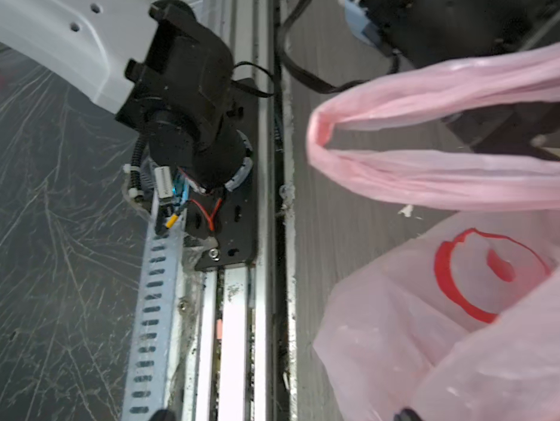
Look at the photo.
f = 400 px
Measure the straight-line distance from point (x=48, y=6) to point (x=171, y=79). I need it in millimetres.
About 78 millimeters.
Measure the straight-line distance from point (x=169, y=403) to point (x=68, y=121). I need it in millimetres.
About 373 millimeters.
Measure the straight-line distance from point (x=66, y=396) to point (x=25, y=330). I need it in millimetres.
About 91 millimeters.
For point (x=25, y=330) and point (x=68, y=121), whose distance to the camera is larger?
It would be point (x=68, y=121).
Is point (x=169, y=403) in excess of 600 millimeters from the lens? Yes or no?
No
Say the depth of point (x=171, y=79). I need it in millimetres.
Point (x=171, y=79) sits about 276 millimeters away.
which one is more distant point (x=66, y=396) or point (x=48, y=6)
It would be point (x=66, y=396).
